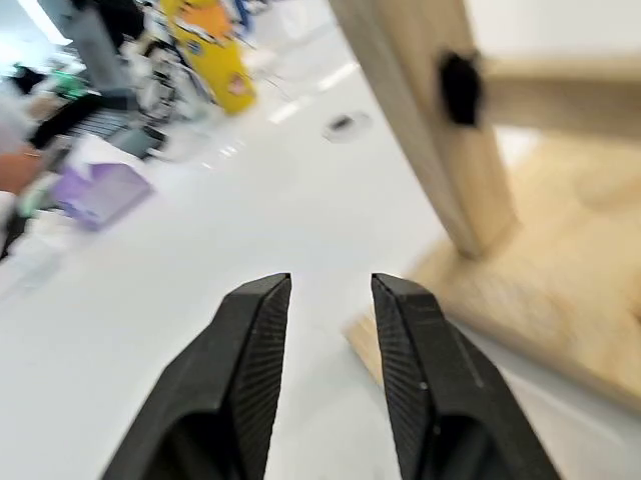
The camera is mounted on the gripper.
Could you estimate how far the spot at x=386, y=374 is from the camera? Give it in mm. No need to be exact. 84
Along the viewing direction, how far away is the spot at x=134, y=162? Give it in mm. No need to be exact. 447
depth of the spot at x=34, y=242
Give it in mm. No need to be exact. 412
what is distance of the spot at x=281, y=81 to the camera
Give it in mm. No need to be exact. 544
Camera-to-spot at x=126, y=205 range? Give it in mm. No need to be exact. 440
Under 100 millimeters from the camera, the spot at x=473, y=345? Yes.
